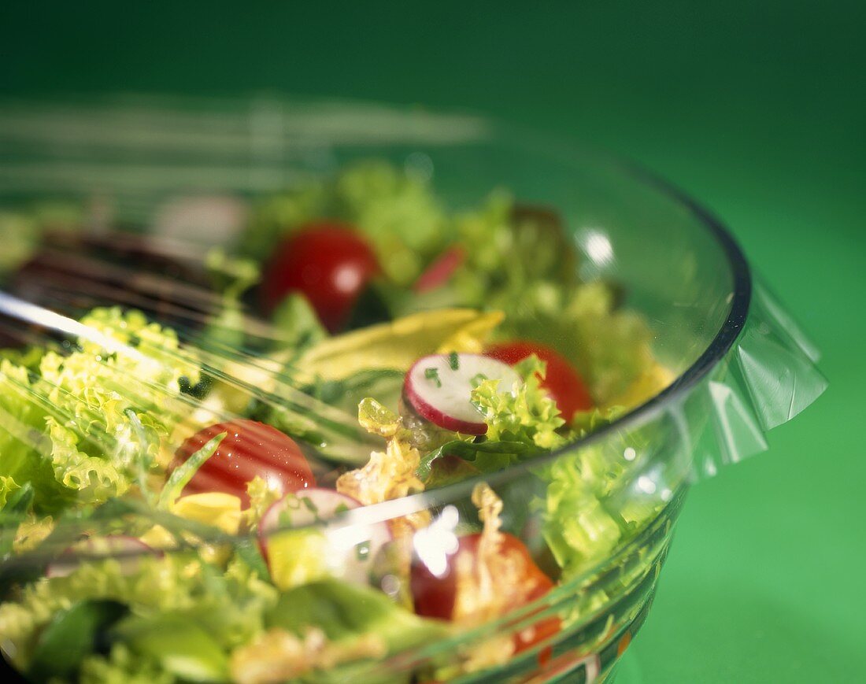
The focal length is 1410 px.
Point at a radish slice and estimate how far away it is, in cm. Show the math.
Pixel: (330, 545)
Edge pixels: (259, 528), (380, 547)
Size in the image = sqrt((380 - 259)^2 + (547 - 528)^2) = 122 px
Real size ≈ 2.3 cm
Distance from the camera = focal length * real size / size in the image = 1410 * 2.3 / 122 = 26.6 cm
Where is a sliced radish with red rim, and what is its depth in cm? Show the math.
Pixel: (455, 389)
Edge pixels: (406, 397), (519, 378)
Size in the image = sqrt((519 - 406)^2 + (397 - 378)^2) = 115 px
Real size ≈ 2.8 cm
Distance from the camera = focal length * real size / size in the image = 1410 * 2.8 / 115 = 34.3 cm
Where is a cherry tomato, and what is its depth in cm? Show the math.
Pixel: (446, 589)
Edge pixels: (409, 577), (559, 618)
Size in the image = sqrt((559 - 409)^2 + (618 - 577)^2) = 156 px
Real size ≈ 3.0 cm
Distance from the camera = focal length * real size / size in the image = 1410 * 3.0 / 156 = 27.1 cm
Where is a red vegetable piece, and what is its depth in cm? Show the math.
Pixel: (245, 459)
Edge pixels: (175, 457), (309, 466)
Size in the image = sqrt((309 - 175)^2 + (466 - 457)^2) = 134 px
Real size ≈ 3.1 cm
Distance from the camera = focal length * real size / size in the image = 1410 * 3.1 / 134 = 32.6 cm
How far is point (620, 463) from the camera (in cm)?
28.6
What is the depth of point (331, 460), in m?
0.34
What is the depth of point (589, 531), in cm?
29.1
